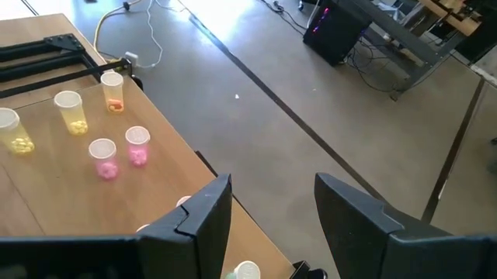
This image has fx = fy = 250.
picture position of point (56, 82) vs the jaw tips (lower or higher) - higher
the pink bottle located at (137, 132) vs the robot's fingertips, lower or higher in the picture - higher
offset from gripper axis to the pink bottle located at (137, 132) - 6.0 in to the left / 1.7 in down
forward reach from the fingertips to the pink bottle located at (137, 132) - 7.5 in
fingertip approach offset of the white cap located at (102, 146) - 6.4 in
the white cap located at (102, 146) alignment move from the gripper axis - 7.1 in to the left / 2.0 in down
